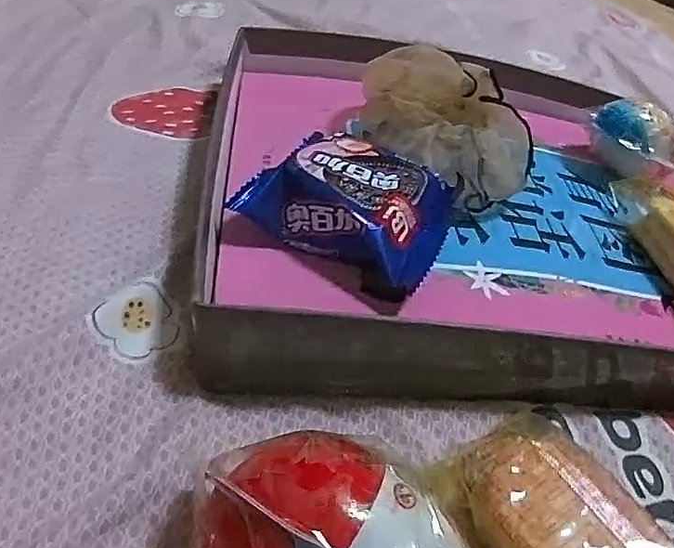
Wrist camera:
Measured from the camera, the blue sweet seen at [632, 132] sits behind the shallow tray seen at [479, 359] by 12 cm.
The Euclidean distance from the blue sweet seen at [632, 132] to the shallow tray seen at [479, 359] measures 20 cm.
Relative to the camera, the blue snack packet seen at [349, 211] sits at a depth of 20 cm.
